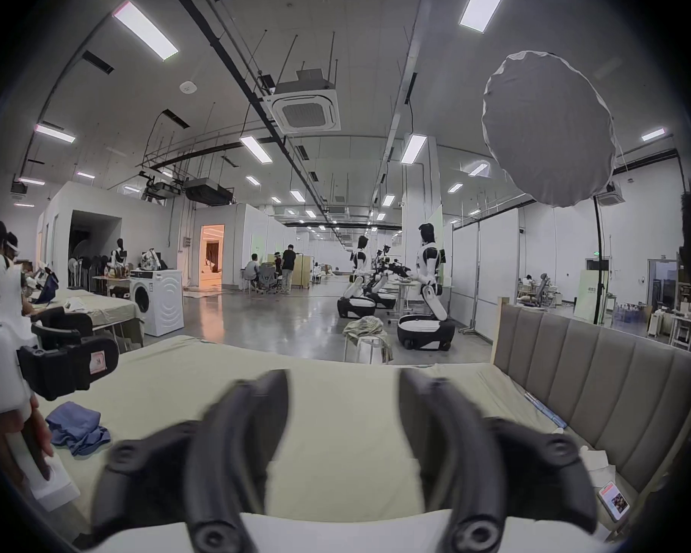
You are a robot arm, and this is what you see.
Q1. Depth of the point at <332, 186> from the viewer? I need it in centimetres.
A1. 913.8 cm

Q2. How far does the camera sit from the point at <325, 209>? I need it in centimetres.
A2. 894.9 cm

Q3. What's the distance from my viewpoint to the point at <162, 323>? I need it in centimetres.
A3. 207.4 cm

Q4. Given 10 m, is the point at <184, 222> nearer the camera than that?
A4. Yes

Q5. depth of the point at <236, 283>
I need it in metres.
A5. 7.003 m

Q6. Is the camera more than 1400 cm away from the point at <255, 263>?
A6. No

